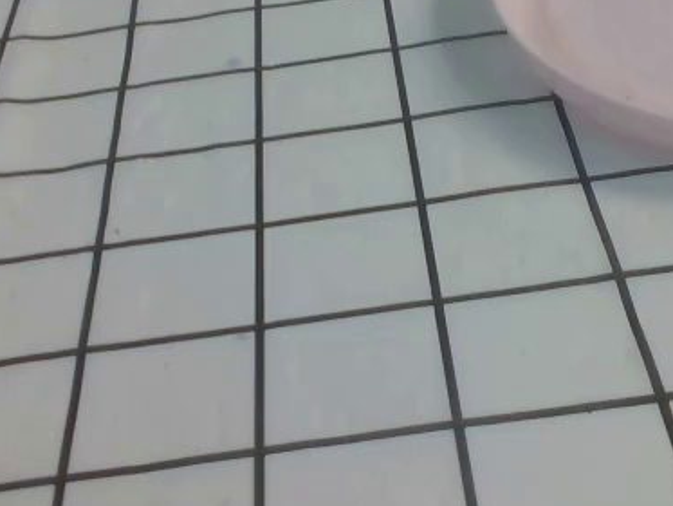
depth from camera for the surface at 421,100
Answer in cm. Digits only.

35.4

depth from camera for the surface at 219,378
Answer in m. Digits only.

0.287

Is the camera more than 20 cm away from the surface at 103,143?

yes

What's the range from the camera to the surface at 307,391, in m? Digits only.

0.279

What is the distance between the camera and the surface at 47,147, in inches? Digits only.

14.5

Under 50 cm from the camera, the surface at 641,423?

yes

